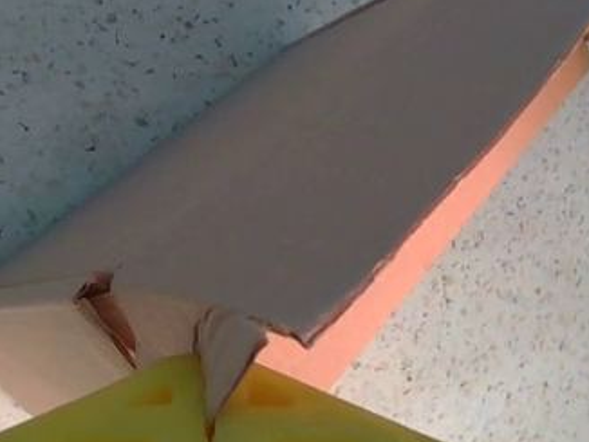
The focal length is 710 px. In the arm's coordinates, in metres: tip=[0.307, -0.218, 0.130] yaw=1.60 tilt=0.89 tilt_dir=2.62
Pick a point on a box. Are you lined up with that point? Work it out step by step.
Box: pixel (275, 230)
Where the gripper would land, going straight down: (60, 370)
Gap right in the picture ≈ 0.009 m
Gap up in the picture ≈ 0.023 m
Picture right, in the arm's axes = (cos(yaw), sin(yaw)) = (cos(1.60), sin(1.60)) = (-0.029, 1.000)
Picture up, in the arm's axes = (-sin(yaw), cos(yaw)) = (-1.000, -0.029)
Move = gap right × picture right + gap up × picture up = 0.009 × (-0.029, 1.000) + 0.023 × (-1.000, -0.029) = (-0.023, 0.008) m
New position = tip + move = (0.307, -0.218) + (-0.023, 0.008) = (0.284, -0.210) m
Length of the move = √((-0.023)² + 0.008²) = 0.024 m
Lined up (within 0.02 m)? 0.024 ≥ 0.02, so no
